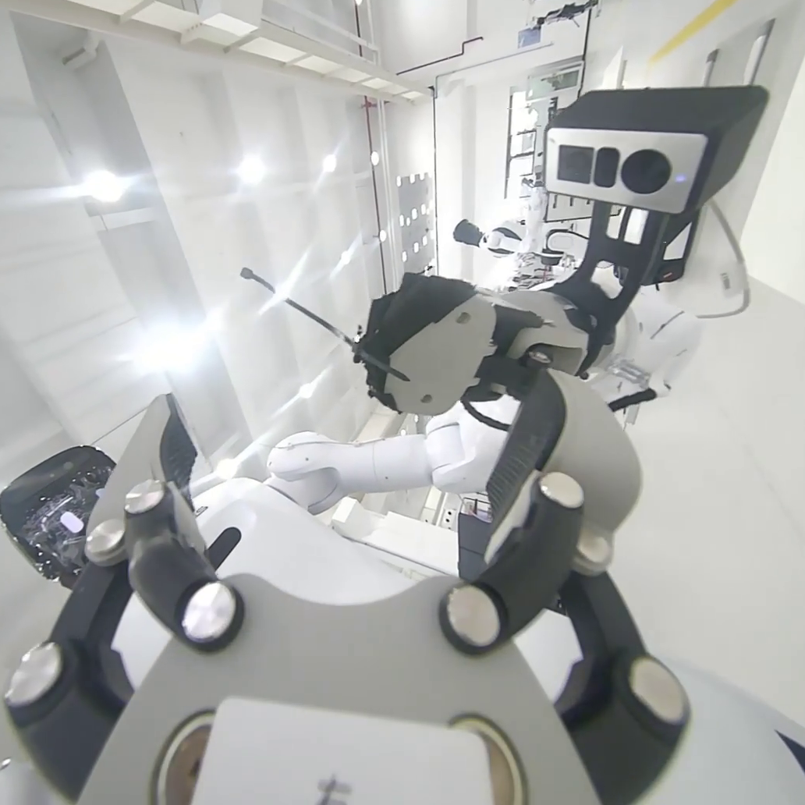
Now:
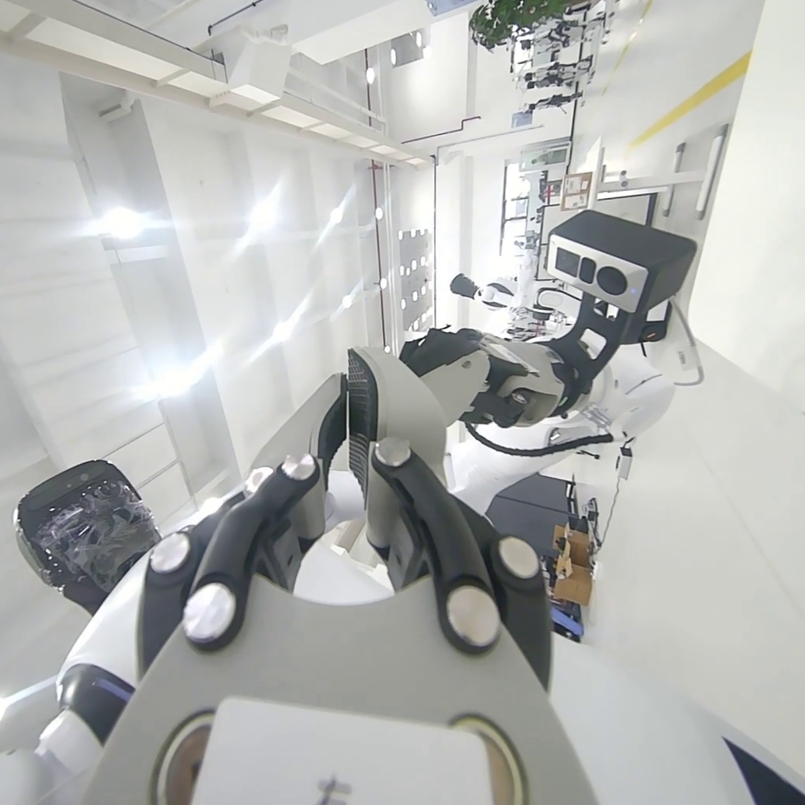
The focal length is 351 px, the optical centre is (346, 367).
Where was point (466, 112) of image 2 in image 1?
[466, 33]
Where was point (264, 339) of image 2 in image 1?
[264, 302]
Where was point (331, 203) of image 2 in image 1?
[324, 150]
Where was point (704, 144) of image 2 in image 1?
[741, 49]
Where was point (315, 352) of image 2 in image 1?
[317, 314]
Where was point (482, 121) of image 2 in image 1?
[485, 42]
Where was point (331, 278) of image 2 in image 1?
[328, 233]
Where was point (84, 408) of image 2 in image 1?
[91, 382]
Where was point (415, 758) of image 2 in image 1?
on the gripper
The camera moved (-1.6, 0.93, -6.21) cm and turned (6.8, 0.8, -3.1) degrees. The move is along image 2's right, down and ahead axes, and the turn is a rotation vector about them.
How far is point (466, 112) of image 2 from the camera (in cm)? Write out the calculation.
In image 1: (466, 33)
Lens distortion: small
With the camera's turn undone = (466, 33) rotated by (-6.8, -0.8, 3.1) degrees = (465, 112)
Shift in x = 465 - 466 = -1 px, too small to triangulate
Estimated depth: about 667.5 cm
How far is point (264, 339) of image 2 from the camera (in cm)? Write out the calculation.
In image 1: (264, 302)
Lens distortion: small
With the camera's turn undone = (264, 302) rotated by (-6.8, -0.8, 3.1) degrees = (263, 340)
Shift in x = 263 - 264 = -1 px, too small to triangulate
Estimated depth: about 567.5 cm
